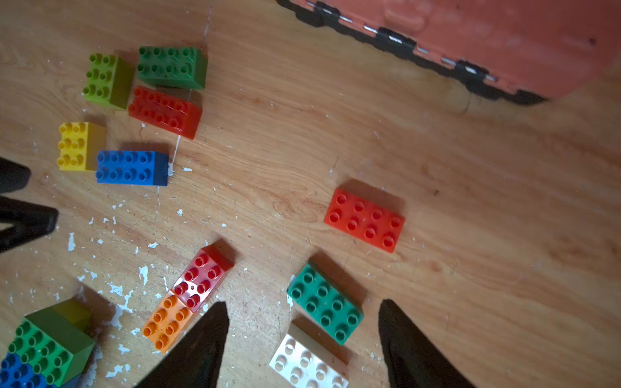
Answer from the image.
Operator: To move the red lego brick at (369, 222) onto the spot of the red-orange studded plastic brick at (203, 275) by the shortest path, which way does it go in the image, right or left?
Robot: left
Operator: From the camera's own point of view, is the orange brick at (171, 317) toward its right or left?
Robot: left
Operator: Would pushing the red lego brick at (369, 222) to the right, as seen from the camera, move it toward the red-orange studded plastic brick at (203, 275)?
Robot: no
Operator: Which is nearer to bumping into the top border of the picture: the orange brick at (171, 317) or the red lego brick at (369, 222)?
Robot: the red lego brick
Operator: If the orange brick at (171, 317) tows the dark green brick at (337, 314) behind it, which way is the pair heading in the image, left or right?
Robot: left
